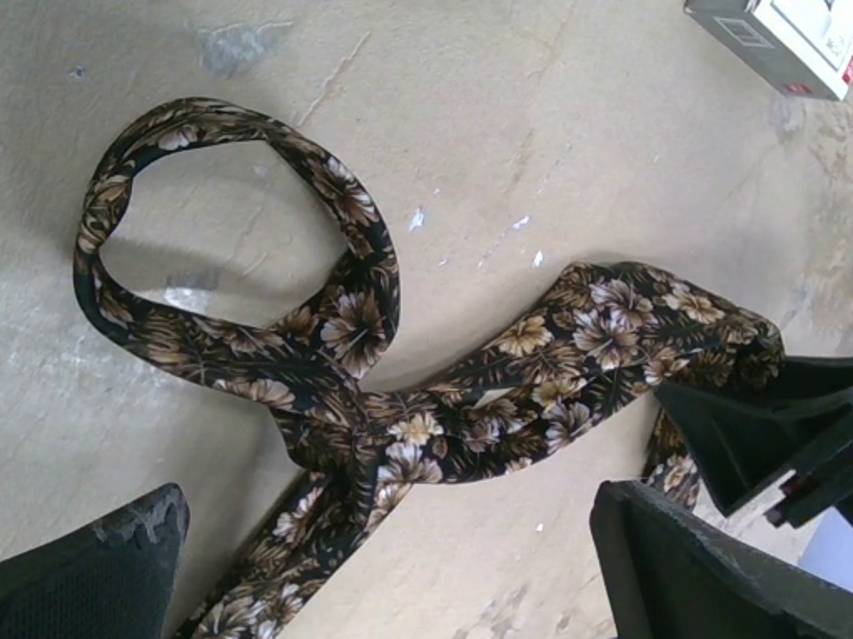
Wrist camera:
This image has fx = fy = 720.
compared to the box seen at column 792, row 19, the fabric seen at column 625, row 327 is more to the left in this shot.
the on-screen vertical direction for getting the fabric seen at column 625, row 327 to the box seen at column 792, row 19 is up
